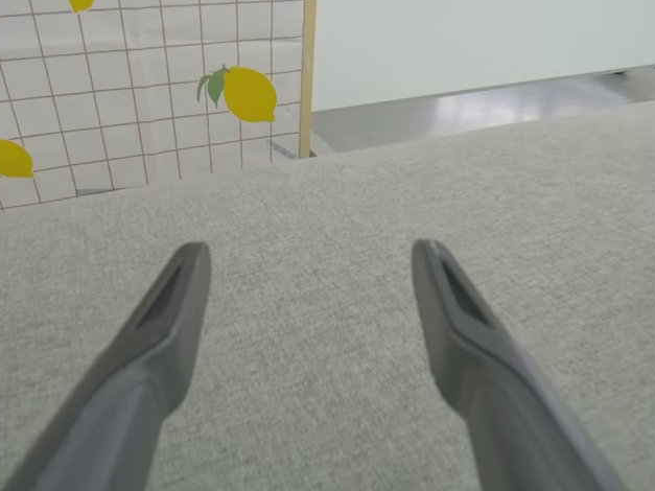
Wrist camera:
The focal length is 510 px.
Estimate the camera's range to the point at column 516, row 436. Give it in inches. 2.7 in
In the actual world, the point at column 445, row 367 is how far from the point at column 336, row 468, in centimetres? 4.8 cm
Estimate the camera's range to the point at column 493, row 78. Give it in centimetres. 113.0 cm
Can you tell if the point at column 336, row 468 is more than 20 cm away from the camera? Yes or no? no
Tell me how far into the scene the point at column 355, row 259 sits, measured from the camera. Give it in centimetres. 18.4 cm
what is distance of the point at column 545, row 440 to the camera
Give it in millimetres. 67 mm
